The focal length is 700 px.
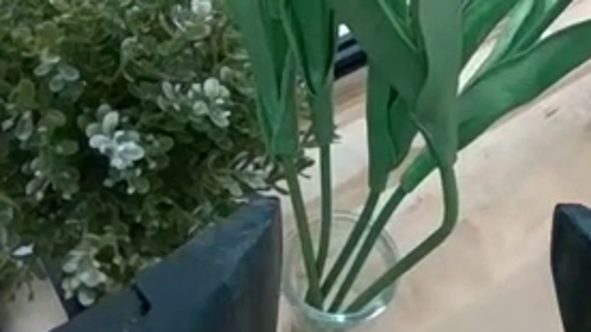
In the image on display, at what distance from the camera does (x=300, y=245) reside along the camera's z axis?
0.922 ft

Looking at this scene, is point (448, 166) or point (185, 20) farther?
point (185, 20)

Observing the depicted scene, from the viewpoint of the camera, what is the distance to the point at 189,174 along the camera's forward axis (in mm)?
291

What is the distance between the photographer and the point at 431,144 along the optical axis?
7.94 inches

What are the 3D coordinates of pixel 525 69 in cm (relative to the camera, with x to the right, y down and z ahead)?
(7.7, -3.2, 22.5)

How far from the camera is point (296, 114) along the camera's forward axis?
0.786 ft

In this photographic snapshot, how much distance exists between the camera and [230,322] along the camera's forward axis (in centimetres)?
8.0

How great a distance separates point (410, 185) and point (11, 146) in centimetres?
15.2

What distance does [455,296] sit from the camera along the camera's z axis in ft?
1.333

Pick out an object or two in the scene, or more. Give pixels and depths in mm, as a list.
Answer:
- bushy pale plant (71, 133): 275 mm

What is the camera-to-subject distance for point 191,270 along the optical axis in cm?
8.1

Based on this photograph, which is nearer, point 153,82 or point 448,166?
point 448,166

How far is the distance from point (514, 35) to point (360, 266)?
10.8 cm

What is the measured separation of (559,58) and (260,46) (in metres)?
0.097

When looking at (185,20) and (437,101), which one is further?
(185,20)

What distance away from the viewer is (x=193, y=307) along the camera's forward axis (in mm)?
73

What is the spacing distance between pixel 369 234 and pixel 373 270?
16 mm

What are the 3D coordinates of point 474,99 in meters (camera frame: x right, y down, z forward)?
(0.062, -0.023, 0.234)
